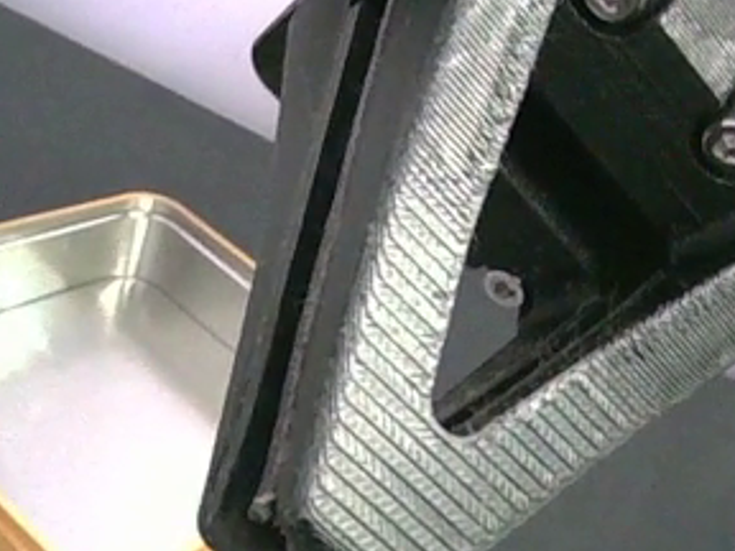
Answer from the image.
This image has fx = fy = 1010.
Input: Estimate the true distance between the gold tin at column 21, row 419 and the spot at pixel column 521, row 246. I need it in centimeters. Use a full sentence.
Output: The 3D distance between the gold tin at column 21, row 419 and the spot at pixel column 521, row 246 comes to 35.0 cm.
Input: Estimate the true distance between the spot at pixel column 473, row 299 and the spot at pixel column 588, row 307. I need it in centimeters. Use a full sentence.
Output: The 3D distance between the spot at pixel column 473, row 299 and the spot at pixel column 588, row 307 comes to 50.4 cm.
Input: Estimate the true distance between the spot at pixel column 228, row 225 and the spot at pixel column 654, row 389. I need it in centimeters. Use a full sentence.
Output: The 3D distance between the spot at pixel column 228, row 225 and the spot at pixel column 654, row 389 comes to 53.3 cm.
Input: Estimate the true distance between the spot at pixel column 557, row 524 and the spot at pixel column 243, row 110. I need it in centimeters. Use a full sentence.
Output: The 3D distance between the spot at pixel column 557, row 524 and the spot at pixel column 243, row 110 comes to 42.7 cm.
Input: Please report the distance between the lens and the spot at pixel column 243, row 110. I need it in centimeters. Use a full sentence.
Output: Relative to the camera, the spot at pixel column 243, row 110 sits at a depth of 78.1 cm.
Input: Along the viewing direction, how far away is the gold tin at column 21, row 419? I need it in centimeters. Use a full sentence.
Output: The distance between the lens and the gold tin at column 21, row 419 is 43.0 cm.
